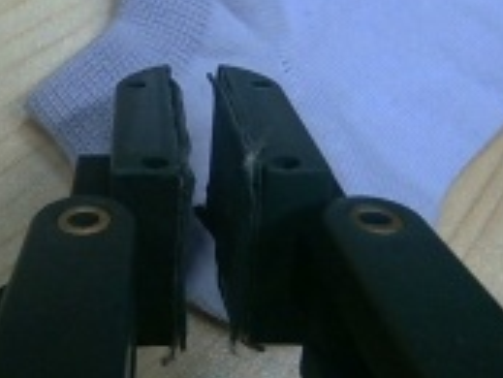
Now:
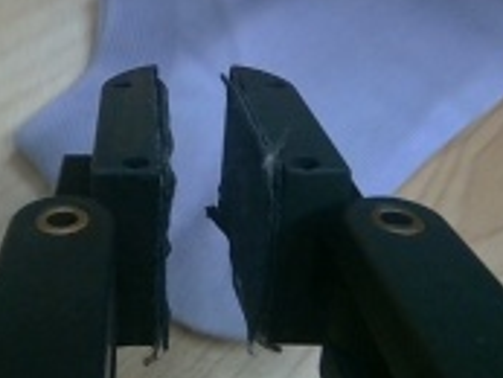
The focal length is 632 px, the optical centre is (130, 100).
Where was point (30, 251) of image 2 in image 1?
[51, 252]
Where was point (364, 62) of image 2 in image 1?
[425, 17]
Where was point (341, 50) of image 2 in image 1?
[399, 3]
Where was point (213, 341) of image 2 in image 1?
hidden
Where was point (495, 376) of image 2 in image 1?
on the gripper
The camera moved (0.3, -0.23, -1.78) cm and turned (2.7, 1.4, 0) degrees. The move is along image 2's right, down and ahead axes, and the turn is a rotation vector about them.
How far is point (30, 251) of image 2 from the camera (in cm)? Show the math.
Match in image 1: (51, 252)
Lens distortion: small
Corrected for the turn = (51, 252) rotated by (-2.7, -1.4, 0) degrees = (34, 284)
Shift in y = 284 − 251 = 33 px
Pixels from centre = 284 − 100 = 184 px
Depth = (focal length × move down − pixels from centre × move ahead) / shift = (632 × (-0.23) − 184 × (-1.78)) / 33 = (-145.36 − (-327.52)) / 33 = 182.16 / 33 = 5.5 cm
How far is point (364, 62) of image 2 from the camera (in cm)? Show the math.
Match in image 1: (425, 17)
Lens distortion: small
Corrected for the turn = (425, 17) rotated by (-2.7, -1.4, 0) degrees = (405, 48)
Shift in x = 405 − 364 = 41 px
Pixels from centre = 405 − 130 = 275 px
Depth = (focal length × move right − pixels from centre × move ahead) / shift = (632 × 0.3 − 275 × (-1.78)) / 41 = (189.6 − (-489.5)) / 41 = 679.1 / 41 = 16.6 cm
